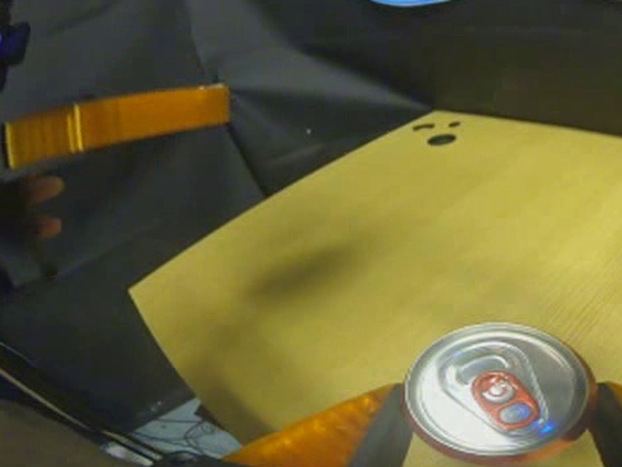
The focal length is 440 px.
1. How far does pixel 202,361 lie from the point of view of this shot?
19.0 inches
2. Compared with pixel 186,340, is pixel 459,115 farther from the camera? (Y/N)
Y
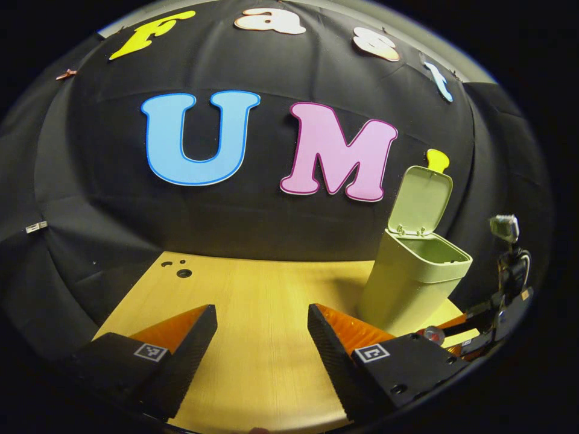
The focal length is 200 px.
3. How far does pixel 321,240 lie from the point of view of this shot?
26.7 inches
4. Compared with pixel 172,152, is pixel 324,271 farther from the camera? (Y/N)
Y
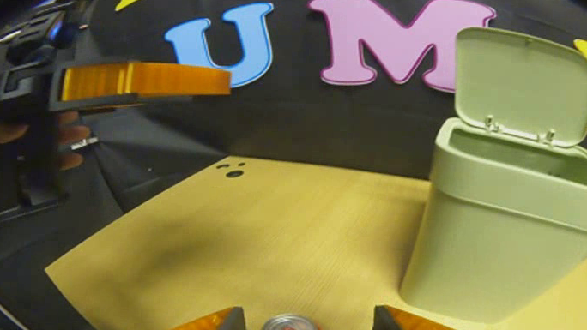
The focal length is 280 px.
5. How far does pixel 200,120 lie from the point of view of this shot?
34.5 inches
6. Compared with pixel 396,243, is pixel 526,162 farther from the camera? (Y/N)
N
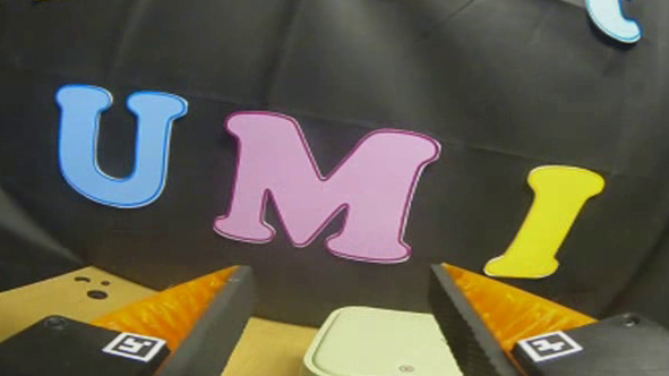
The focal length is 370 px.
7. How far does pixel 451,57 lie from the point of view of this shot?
20.9 inches
